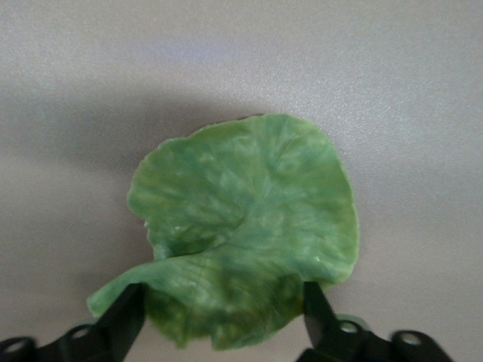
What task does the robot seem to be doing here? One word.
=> Grasping
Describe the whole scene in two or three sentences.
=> A green, wavy-edged leaf that looks like lettuce, possibly a fake one, lies on a plain grey surface. Two black gripper fingers come in from the bottom edge, one on each side of the leaf's lower part. Nothing else is on the surface in view.
the 3d offset from hand to the lettuce at pixel (248, 204) in hand frame
Use cm. No need to be exact. Tell me briefly.
=> It's 1 cm right, 5 cm up and 2 cm back.
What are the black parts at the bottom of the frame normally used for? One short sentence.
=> They're gripper fingers, used to grasp and hold objects.
